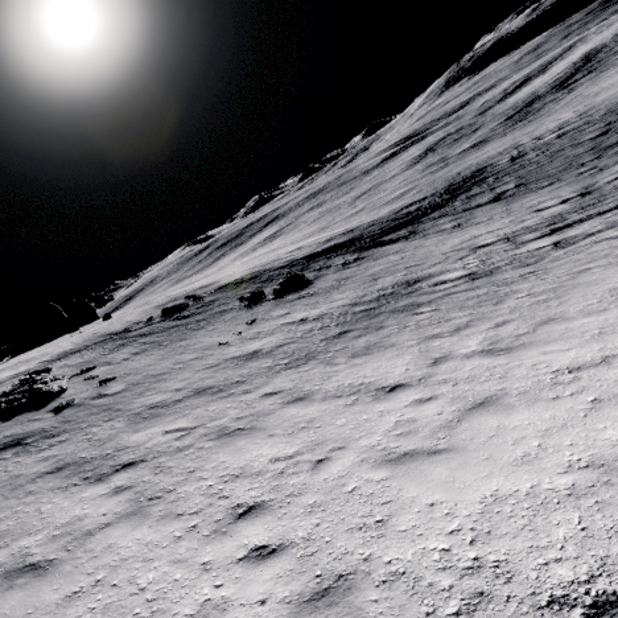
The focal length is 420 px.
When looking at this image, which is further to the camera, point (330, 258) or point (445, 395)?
point (330, 258)

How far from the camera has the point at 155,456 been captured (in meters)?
8.65

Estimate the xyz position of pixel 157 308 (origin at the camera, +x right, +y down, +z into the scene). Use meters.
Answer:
(-11.54, 0.04, 31.43)

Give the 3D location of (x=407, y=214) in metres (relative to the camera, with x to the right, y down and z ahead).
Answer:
(7.48, -7.13, 34.29)

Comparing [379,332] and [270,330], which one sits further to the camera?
[270,330]

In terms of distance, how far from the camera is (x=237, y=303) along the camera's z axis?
1015 inches

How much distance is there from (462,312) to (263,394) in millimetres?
6501

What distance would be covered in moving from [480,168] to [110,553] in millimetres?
39458

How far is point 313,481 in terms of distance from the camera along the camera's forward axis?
6.16 metres

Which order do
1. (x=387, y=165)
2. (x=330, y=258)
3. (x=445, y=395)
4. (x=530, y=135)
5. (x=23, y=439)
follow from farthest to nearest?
(x=387, y=165), (x=530, y=135), (x=330, y=258), (x=23, y=439), (x=445, y=395)

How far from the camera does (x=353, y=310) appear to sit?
17.5m

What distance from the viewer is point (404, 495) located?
5172mm

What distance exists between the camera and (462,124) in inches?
2873

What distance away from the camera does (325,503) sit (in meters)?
5.49

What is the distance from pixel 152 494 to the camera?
7050 mm

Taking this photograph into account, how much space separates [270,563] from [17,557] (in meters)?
4.59

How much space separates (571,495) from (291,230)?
6663cm

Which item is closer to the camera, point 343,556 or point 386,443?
point 343,556

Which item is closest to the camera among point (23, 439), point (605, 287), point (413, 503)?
point (413, 503)

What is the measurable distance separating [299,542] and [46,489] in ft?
22.0

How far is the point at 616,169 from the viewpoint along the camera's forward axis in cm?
2333

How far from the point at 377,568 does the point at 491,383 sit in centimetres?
460

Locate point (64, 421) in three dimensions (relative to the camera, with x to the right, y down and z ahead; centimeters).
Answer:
(-809, 373, 1308)
